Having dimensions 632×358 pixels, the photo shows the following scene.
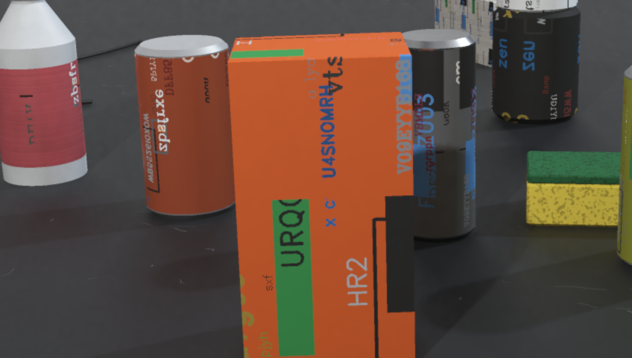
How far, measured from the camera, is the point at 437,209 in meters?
0.778

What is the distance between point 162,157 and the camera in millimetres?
839

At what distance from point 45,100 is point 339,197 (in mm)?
411

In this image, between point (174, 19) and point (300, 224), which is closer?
point (300, 224)

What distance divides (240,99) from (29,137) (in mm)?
406

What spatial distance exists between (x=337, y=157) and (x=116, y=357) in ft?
0.544

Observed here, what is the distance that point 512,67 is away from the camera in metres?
1.064

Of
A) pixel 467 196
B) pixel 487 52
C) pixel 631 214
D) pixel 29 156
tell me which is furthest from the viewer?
pixel 487 52

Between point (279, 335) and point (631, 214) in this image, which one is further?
point (631, 214)

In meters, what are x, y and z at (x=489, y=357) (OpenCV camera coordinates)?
(0.090, 0.093, 0.621)

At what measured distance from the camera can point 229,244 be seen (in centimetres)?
80.0

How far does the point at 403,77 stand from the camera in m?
0.571

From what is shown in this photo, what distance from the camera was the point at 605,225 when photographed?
31.72 inches

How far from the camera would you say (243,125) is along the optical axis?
22.74 inches

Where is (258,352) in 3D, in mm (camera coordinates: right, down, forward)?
(-30, 89, 612)

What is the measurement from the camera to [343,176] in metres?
0.585

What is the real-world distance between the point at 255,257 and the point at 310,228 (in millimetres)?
31

